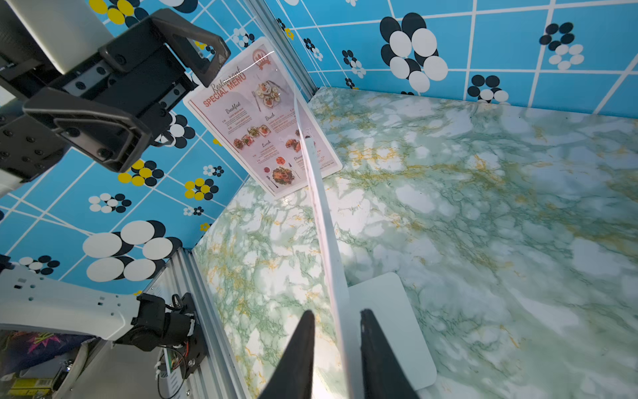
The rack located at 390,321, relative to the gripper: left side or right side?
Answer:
Pretty sure it's right.
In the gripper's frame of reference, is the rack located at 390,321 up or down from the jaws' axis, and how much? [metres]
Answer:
Go 0.234 meters down.
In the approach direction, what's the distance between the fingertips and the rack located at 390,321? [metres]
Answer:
0.170 meters from the fingertips.
